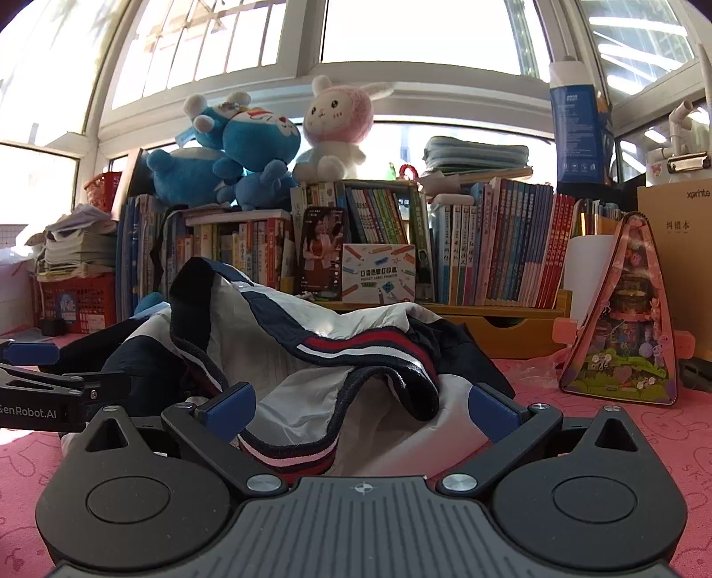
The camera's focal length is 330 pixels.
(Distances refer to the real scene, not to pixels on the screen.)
The distance separating the spot at pixel 329,387 and the spot at pixel 164,201 is roughly 21.9 inches.
Looking through the camera, the spot at pixel 414,197 is about 22.7 inches away.
Between the spot at pixel 164,201 and the spot at pixel 329,387, the one more in the foreground is the spot at pixel 329,387.
The straight-line distance between the spot at pixel 483,522 and the spot at pixel 641,209 is 25.0 inches.
Seen from the camera, of the spot at pixel 641,209 and the spot at pixel 97,397 the further one is the spot at pixel 641,209.
Straight-line distance, the spot at pixel 448,229 to the spot at pixel 414,197: 3.7 inches.
From where the picture was taken, the spot at pixel 448,229 is about 21.0 inches away.
